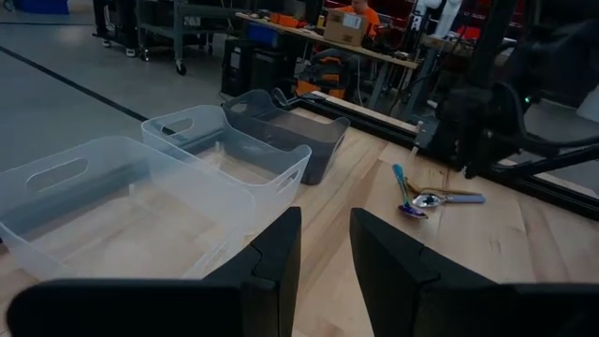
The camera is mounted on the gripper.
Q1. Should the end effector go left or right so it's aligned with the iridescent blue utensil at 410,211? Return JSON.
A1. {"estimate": "right"}

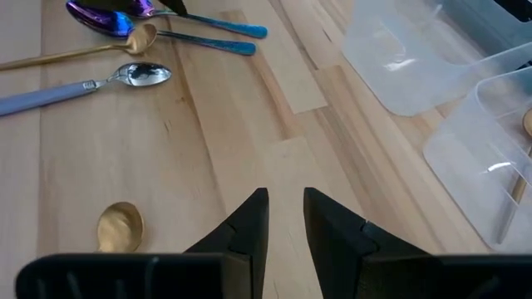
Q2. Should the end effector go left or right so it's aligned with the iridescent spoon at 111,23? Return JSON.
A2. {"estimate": "left"}

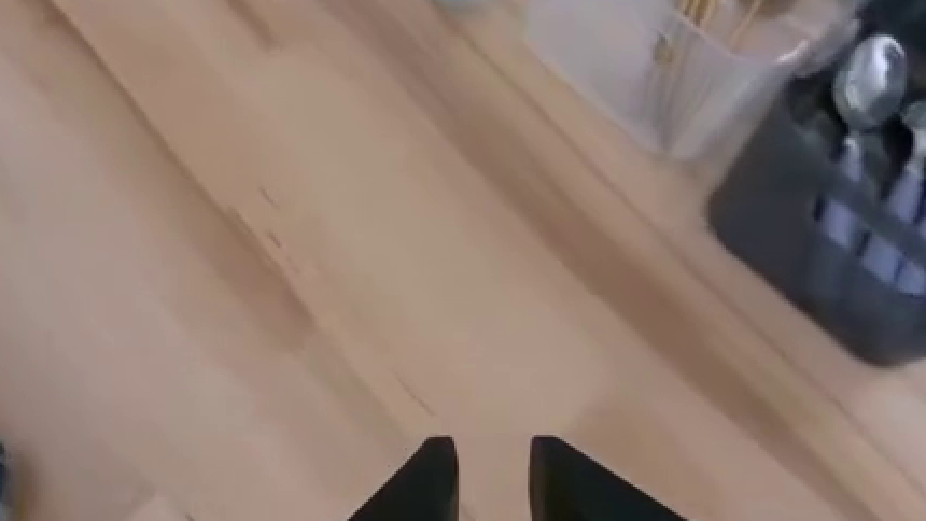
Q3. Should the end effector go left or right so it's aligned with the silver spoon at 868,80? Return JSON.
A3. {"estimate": "right"}

